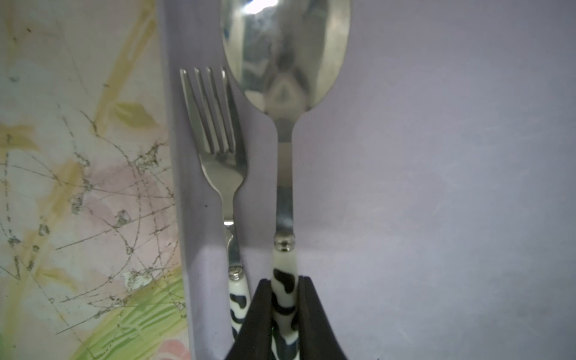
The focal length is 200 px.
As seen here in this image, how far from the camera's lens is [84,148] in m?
0.10

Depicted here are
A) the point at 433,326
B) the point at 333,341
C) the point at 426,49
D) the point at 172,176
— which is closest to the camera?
the point at 333,341

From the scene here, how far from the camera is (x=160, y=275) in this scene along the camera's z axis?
129mm

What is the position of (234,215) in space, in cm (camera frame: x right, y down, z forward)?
(-2.8, 2.1, 11.3)

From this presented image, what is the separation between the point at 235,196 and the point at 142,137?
5.4cm

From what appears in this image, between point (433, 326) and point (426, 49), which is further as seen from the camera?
point (433, 326)

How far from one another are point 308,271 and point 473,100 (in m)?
0.12

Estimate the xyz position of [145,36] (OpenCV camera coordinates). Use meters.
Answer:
(-0.062, -0.058, 0.090)

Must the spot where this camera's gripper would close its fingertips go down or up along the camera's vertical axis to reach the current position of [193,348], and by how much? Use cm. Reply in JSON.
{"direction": "down", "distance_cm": 5.5}

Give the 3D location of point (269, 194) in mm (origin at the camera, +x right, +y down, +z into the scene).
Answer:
(-8, 9, 109)

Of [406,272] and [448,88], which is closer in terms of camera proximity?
[448,88]

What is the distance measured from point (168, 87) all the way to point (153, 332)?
0.16 meters

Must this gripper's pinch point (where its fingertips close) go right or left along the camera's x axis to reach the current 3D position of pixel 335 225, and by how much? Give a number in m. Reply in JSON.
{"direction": "right", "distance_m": 0.028}

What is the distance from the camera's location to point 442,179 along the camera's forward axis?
105 mm

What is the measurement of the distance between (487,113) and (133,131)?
0.570 feet

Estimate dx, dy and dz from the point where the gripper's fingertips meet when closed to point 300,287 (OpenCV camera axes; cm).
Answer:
(0.7, -0.6, -0.9)

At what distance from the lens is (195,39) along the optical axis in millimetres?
88

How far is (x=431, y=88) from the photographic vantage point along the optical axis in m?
0.09

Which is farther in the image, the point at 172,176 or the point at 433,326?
the point at 433,326

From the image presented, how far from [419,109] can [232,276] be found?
0.424 ft

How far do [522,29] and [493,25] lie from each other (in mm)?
13

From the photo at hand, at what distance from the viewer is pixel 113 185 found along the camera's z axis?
11.1 centimetres

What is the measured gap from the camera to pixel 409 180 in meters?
0.11

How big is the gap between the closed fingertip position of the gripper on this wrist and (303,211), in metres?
0.04

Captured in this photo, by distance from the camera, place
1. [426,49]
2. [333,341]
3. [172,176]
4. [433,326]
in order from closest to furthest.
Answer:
[333,341] → [426,49] → [172,176] → [433,326]

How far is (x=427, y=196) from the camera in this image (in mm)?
108

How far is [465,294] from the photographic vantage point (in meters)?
0.13
